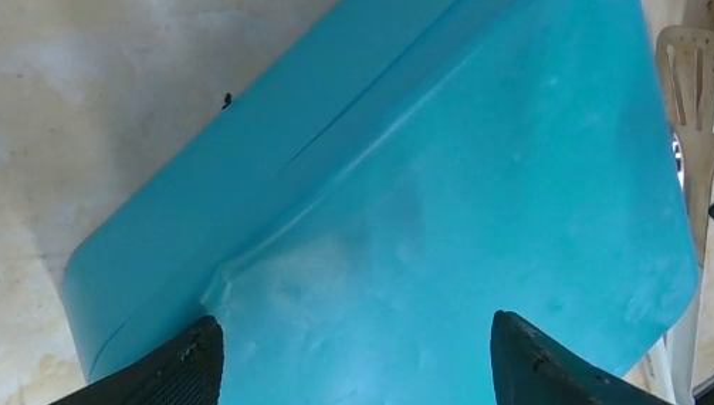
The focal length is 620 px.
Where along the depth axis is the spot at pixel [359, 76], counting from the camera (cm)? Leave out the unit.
17
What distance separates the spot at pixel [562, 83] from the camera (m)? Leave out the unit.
0.17
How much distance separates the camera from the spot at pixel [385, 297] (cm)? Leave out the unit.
17
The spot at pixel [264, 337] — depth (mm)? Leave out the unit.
152
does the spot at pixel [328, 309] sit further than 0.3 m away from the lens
no
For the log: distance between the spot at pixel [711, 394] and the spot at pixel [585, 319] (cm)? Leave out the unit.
34
